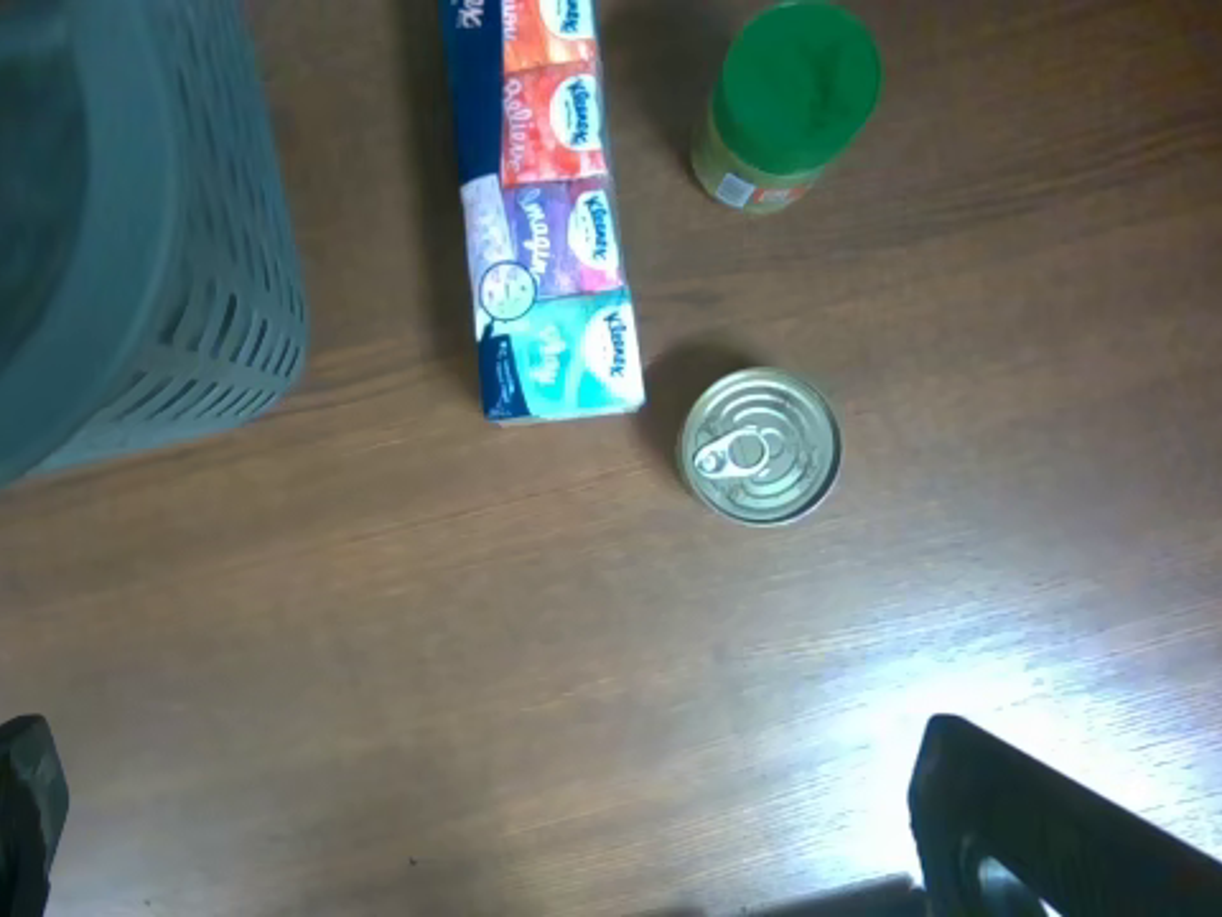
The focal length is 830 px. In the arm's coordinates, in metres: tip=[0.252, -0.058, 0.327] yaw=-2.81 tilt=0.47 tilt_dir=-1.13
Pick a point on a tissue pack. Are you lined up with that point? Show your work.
Tissue pack: pixel (546, 217)
Where the gripper would land: (531, 550)
Gap right in the image ~ 0.007 m
Gap up in the image ~ 0.155 m
Image right, in the arm's axes = (cos(yaw), sin(yaw)) = (cos(-2.81), sin(-2.81)) = (-0.946, -0.326)
Image up, in the arm's axes = (-sin(yaw), cos(yaw)) = (0.326, -0.946)
Move = gap right * image right + gap up * image up = 0.007 * (-0.946, -0.326) + 0.155 * (0.326, -0.946) = (0.044, -0.149) m
Goal = tip + move = (0.252, -0.058) + (0.044, -0.149) = (0.296, -0.207) m
Distance to move = sqrt(0.044**2 + (-0.149)**2) = 0.155 m
Lined up (within 0.02 m)? 0.155 >= 0.02, so no
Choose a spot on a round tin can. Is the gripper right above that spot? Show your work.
Round tin can: pixel (759, 447)
Where the gripper would land: (531, 550)
Gap right in the image ~ 0.110 m
Gap up in the image ~ 0.052 m
Image right, in the arm's axes = (cos(yaw), sin(yaw)) = (cos(-2.81), sin(-2.81)) = (-0.946, -0.326)
Image up, in the arm's axes = (-sin(yaw), cos(yaw)) = (0.326, -0.946)
Move = gap right * image right + gap up * image up = 0.110 * (-0.946, -0.326) + 0.052 * (0.326, -0.946) = (-0.087, -0.085) m
Goal = tip + move = (0.252, -0.058) + (-0.087, -0.085) = (0.165, -0.143) m
Distance to move = sqrt((-0.087)**2 + (-0.085)**2) = 0.122 m
Lined up (within 0.02 m)? 0.122 >= 0.02, so no
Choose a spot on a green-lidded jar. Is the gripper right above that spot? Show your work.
Green-lidded jar: pixel (793, 103)
Where the gripper would land: (531, 550)
Gap right in the image ~ 0.111 m
Gap up in the image ~ 0.194 m
Image right, in the arm's axes = (cos(yaw), sin(yaw)) = (cos(-2.81), sin(-2.81)) = (-0.946, -0.326)
Image up, in the arm's axes = (-sin(yaw), cos(yaw)) = (0.326, -0.946)
Move = gap right * image right + gap up * image up = 0.111 * (-0.946, -0.326) + 0.194 * (0.326, -0.946) = (-0.042, -0.220) m
Goal = tip + move = (0.252, -0.058) + (-0.042, -0.220) = (0.210, -0.278) m
Distance to move = sqrt((-0.042)**2 + (-0.220)**2) = 0.224 m
Lined up (within 0.02 m)? 0.224 >= 0.02, so no
